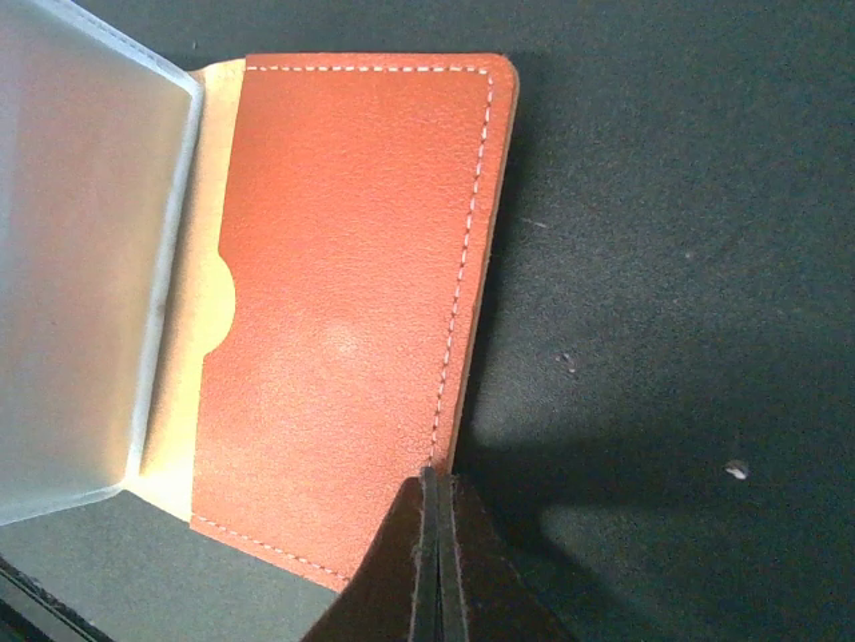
Please estimate the real-world length of the orange leather at (369, 154), taking its longest visible dimension.
A: 5.9 cm
B: 10.2 cm
B
How far does the orange leather at (369, 154) lie from the point of view of this shot?
A: 9.7 cm
B: 17.4 cm
C: 5.4 cm
D: 3.0 cm
A
